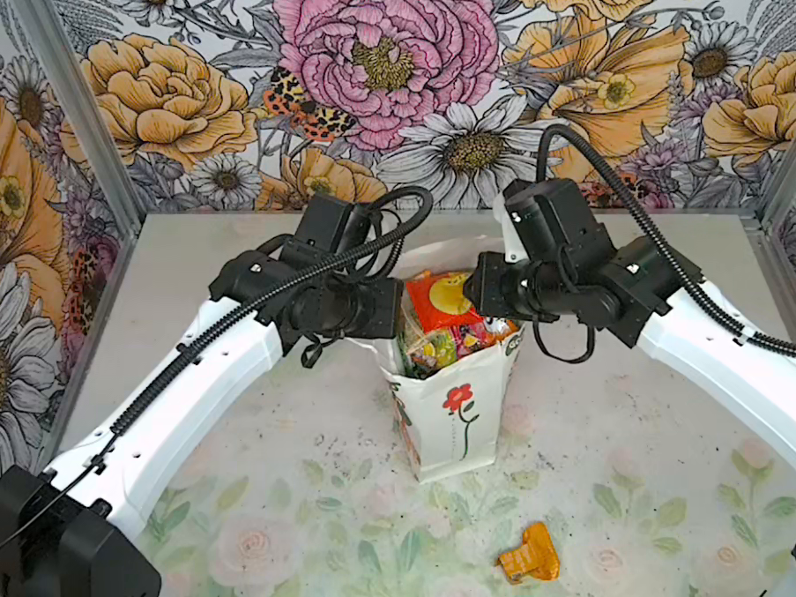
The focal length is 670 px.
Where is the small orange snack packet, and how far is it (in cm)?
(536, 558), 83.8 cm
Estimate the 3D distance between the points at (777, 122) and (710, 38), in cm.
22.6
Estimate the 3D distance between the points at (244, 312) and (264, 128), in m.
0.68
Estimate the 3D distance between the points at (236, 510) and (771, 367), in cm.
68.5
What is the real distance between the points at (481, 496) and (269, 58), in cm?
71.2
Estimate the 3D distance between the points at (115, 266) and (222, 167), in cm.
26.6
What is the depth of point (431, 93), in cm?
107.3
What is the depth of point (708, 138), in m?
1.16
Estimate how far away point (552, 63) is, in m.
1.04
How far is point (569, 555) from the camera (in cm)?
85.4
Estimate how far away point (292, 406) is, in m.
0.98
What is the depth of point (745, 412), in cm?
50.1
